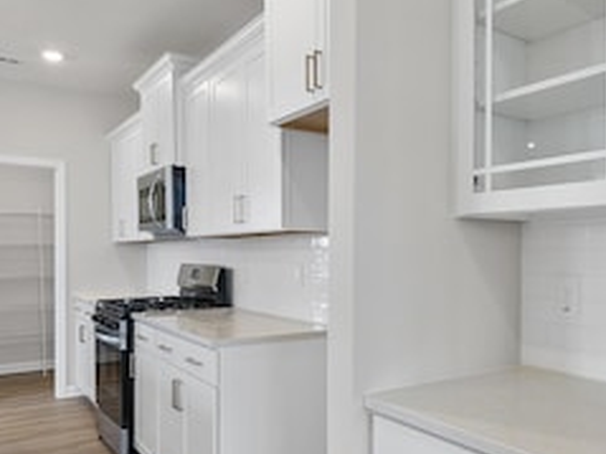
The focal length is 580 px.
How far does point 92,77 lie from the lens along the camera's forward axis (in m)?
5.24

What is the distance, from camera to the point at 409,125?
1538 mm

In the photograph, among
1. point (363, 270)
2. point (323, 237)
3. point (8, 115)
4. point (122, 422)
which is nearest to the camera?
point (363, 270)

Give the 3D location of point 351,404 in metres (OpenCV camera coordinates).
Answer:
(0.14, 0.45, 1.45)

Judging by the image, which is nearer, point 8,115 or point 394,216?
point 394,216

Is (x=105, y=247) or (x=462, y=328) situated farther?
(x=105, y=247)

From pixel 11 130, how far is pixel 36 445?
2624 mm

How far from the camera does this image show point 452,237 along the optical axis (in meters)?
1.60

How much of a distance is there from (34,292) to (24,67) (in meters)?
3.01

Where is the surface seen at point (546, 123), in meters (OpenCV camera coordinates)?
(0.67, -0.28, 1.50)

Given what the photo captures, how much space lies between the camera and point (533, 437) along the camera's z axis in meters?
1.06

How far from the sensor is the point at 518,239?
1.74m

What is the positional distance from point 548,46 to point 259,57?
69.0 inches

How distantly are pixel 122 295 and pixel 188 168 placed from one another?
2204mm

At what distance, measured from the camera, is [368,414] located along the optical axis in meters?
1.44

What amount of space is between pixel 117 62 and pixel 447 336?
3.98m

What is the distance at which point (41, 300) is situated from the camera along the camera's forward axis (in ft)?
23.2

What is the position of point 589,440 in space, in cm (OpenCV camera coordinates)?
(56, 41, 102)

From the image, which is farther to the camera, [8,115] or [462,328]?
[8,115]

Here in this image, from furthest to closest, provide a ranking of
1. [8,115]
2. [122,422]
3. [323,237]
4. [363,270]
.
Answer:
1. [8,115]
2. [122,422]
3. [323,237]
4. [363,270]

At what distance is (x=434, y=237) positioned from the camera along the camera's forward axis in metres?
1.57

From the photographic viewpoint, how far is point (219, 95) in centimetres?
345

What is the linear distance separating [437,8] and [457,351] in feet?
3.13
